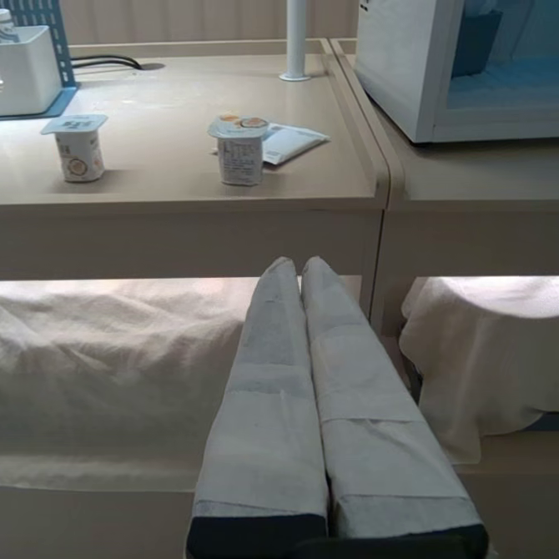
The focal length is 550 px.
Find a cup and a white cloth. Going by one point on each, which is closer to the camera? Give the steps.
Cup: at (75, 128), depth ≈ 59.6 cm
White cloth: at (524, 347), depth ≈ 83.1 cm
Depths: 59.6 < 83.1
Closer: cup
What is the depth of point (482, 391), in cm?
86.7
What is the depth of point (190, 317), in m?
0.892
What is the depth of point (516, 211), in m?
0.578
